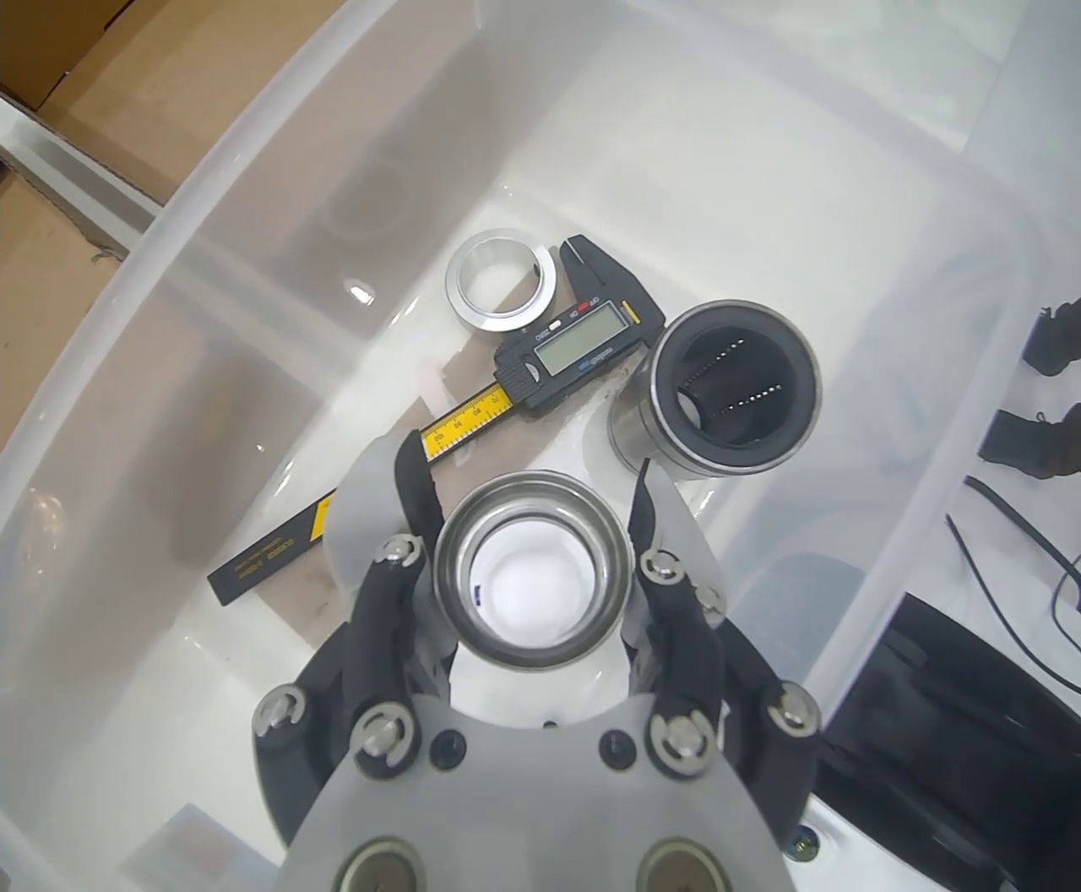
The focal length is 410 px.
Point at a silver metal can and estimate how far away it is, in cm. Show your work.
Position in the image: (681, 410)
Endpoints: (706, 304), (720, 475)
Size in pixels = √((720 - 706)² + (475 - 304)²) = 172 px
True size ≈ 5.0 cm
Depth = focal length · true size / size in pixels = 410 · 5.0 / 172 = 11.9 cm
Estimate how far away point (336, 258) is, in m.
0.14
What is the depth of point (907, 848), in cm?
45.9
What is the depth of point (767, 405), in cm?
12.2
